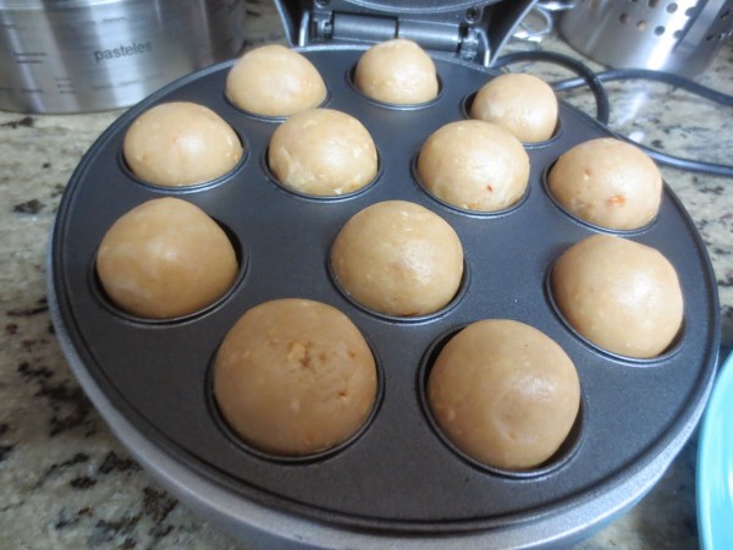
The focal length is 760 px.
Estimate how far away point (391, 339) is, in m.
0.219
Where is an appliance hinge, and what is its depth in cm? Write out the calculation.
Pixel: (395, 28)
Endpoints: (302, 23), (485, 40)
Apparent size = √((485 - 302)² + (40 - 23)²) = 184 px
Real size ≈ 7.8 cm
Depth = focal length × real size / apparent size = 760 × 7.8 / 184 = 32.2 cm
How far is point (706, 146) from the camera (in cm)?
37.2
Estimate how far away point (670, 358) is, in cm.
22.2
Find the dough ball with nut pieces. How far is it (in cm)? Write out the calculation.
Pixel: (295, 378)
Endpoints: (214, 364), (376, 391)
Apparent size = √((376 - 214)² + (391 - 364)²) = 164 px
Real size ≈ 4.3 cm
Depth = focal length × real size / apparent size = 760 × 4.3 / 164 = 19.9 cm
